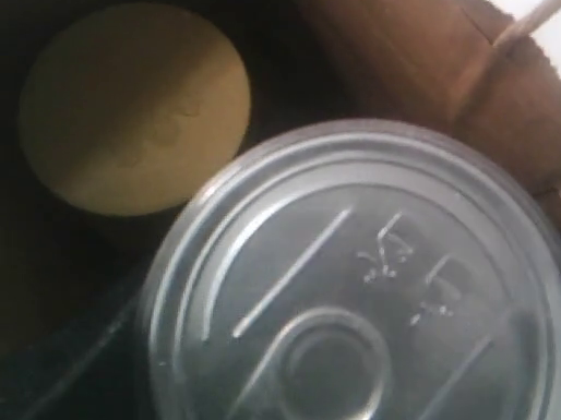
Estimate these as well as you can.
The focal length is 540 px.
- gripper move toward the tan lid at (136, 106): 3.3 inches to the left, 0.4 inches up and 4.0 inches forward
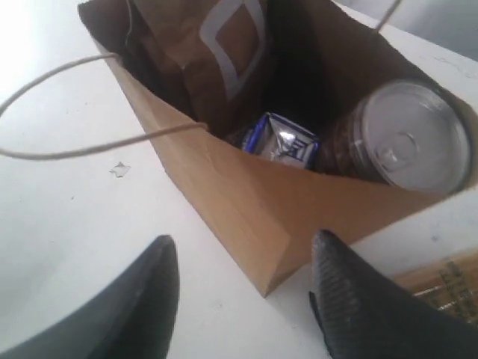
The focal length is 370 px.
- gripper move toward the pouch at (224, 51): 0.4 inches to the left, 2.2 inches up and 6.3 inches forward
